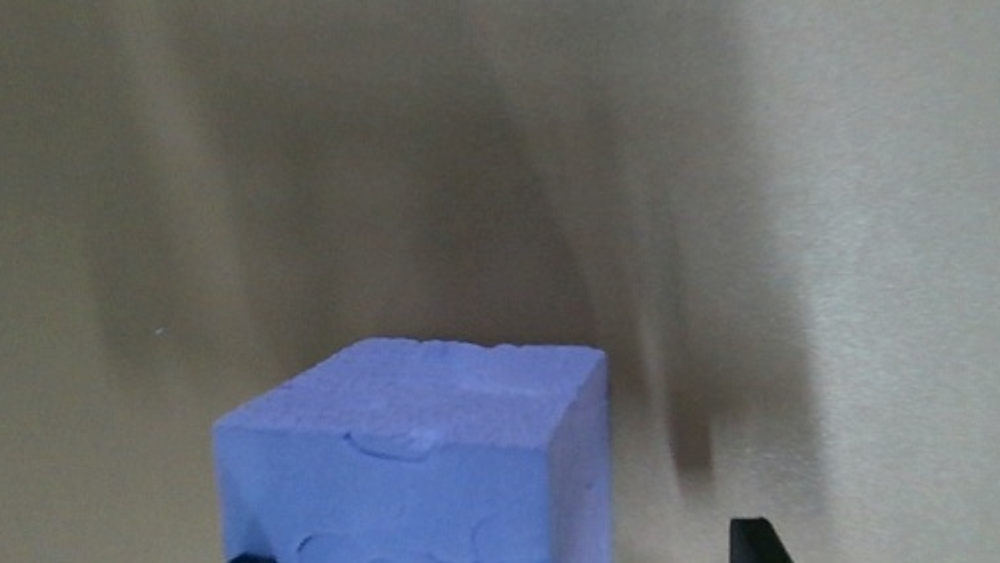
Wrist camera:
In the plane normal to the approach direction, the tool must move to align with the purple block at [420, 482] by 1.1 cm left and 2.7 cm up.
